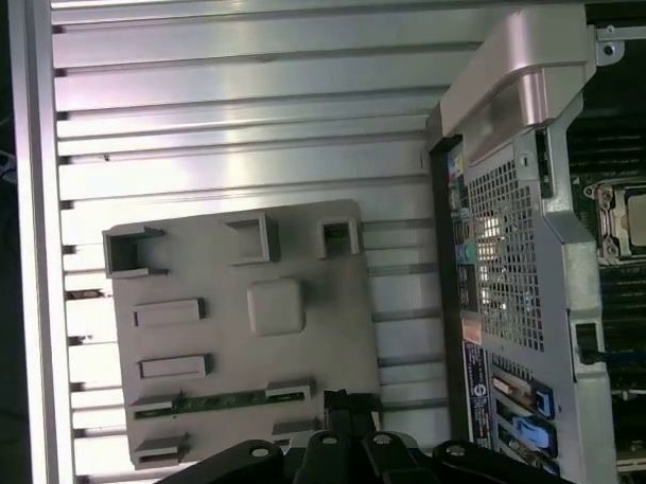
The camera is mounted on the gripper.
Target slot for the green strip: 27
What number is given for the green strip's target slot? Slot 27
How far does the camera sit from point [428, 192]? ~373 mm.
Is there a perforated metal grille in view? Yes, there is a perforated metal grille.
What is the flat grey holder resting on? The slatted silver metal surface
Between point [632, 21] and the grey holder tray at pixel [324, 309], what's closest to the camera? Point [632, 21].
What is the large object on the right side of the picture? It is an open metal computer case.
